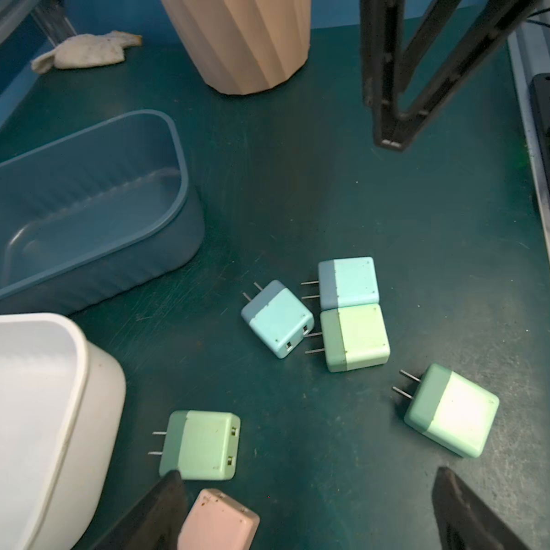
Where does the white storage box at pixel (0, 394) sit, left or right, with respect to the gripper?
left
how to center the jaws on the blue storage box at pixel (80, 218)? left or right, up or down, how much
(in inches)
9.9 inches left, then 0.2 inches up
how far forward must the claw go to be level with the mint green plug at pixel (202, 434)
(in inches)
around 3.2 inches
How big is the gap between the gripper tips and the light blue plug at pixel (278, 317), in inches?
around 5.6 inches
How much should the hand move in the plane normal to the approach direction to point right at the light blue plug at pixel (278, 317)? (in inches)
0.9 inches left, then 1.3 inches down
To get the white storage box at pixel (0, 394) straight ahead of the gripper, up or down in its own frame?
down
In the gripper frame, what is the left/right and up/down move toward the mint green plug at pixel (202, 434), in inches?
2.8 inches left, then 3.3 inches down
